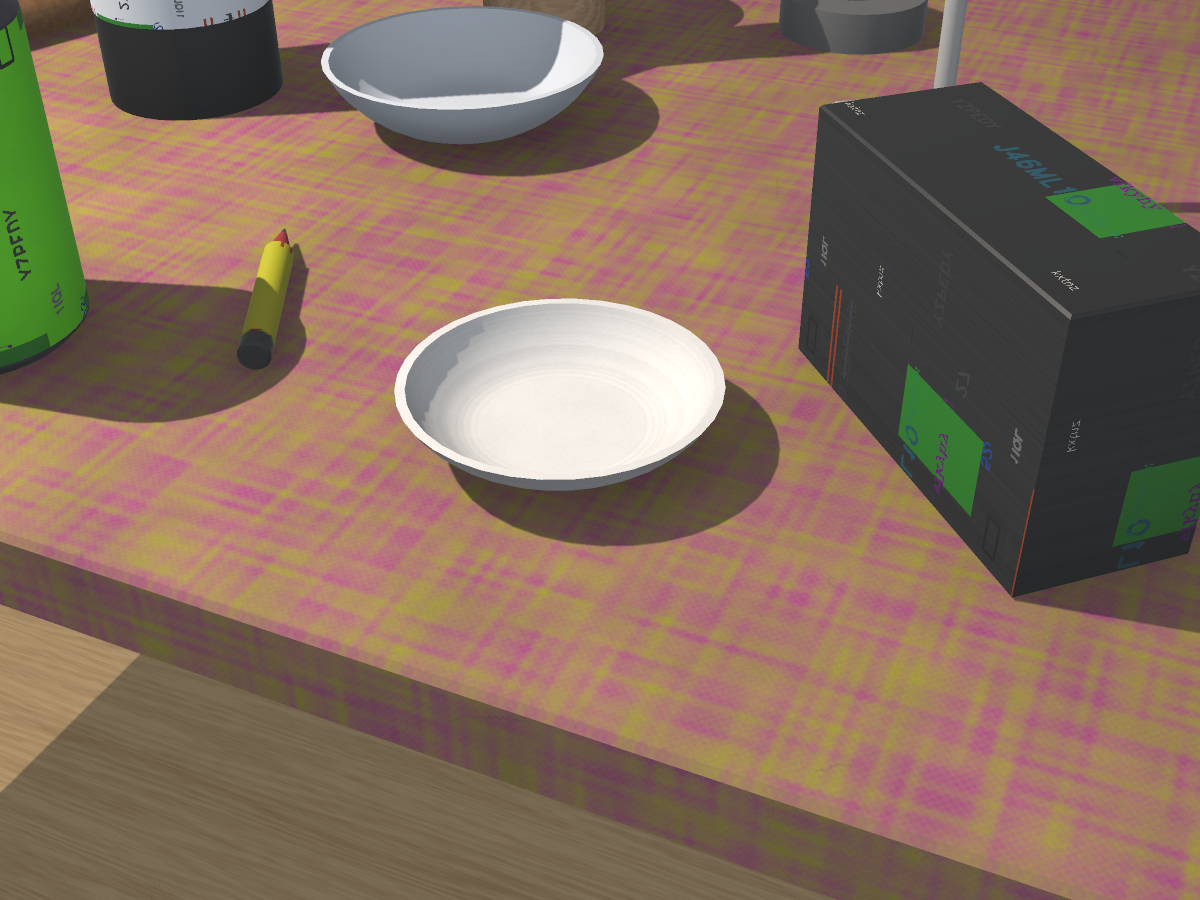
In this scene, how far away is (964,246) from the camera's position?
0.370 m

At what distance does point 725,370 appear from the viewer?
0.471m

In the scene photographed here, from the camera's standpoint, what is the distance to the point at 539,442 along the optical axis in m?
0.432

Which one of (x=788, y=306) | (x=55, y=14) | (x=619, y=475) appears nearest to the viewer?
(x=619, y=475)

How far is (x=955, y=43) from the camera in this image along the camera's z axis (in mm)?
523

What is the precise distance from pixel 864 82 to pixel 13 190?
1.246 feet

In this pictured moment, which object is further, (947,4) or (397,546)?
(947,4)

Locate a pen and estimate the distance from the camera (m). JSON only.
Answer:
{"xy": [266, 304], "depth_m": 0.485}

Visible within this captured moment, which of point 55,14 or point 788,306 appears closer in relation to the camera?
point 788,306

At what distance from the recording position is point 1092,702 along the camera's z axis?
35.2cm

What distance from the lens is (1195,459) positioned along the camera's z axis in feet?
1.227

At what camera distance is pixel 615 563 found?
394 millimetres

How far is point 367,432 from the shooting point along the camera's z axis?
444 millimetres

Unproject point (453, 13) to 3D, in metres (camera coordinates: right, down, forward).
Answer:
(-0.066, -0.196, 0.663)

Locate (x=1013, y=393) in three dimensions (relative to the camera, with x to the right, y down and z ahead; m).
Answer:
(0.101, -0.014, 0.361)

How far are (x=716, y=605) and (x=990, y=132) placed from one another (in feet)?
0.510

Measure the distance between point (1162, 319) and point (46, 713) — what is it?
47.08 inches

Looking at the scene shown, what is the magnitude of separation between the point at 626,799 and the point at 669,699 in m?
0.026
